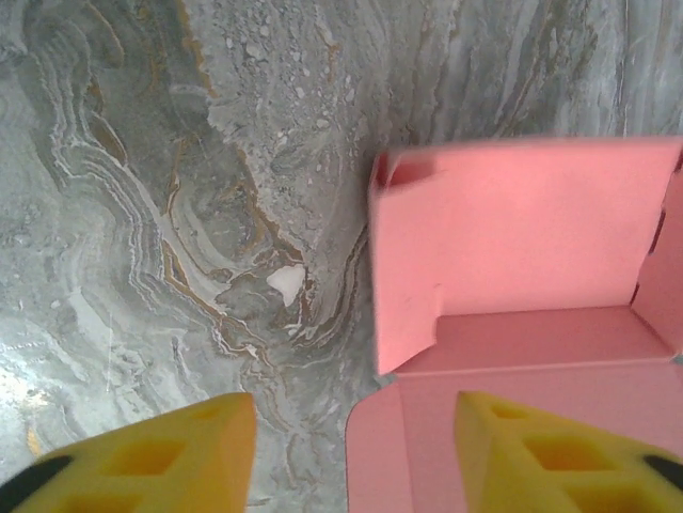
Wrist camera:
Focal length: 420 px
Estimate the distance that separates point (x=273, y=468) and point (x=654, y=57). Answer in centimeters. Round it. 41
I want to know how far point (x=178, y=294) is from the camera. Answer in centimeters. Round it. 16
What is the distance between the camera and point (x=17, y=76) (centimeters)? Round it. 11
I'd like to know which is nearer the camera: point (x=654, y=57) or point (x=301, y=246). point (x=301, y=246)
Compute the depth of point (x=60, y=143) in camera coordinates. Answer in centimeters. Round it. 12
